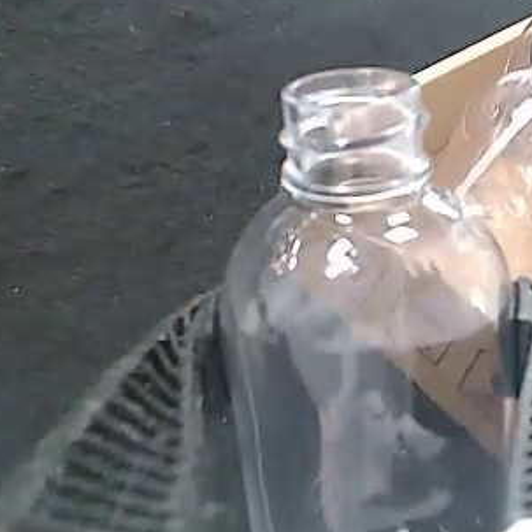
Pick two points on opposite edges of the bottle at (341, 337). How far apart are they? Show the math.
Real size: about 4.2 cm
Edges: (223, 337), (513, 337)
Apparent size = 513 - 223 = 290 px
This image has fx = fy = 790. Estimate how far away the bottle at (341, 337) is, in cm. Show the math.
Depth = focal length * real size / apparent size = 790 * 4.2 / 290 = 11.4 cm
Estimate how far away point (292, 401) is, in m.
0.111
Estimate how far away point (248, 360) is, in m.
0.114
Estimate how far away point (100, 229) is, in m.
0.254
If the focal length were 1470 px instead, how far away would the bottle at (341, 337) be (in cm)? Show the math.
Depth = focal length * real size / apparent size = 1470 * 4.2 / 290 = 21.3 cm
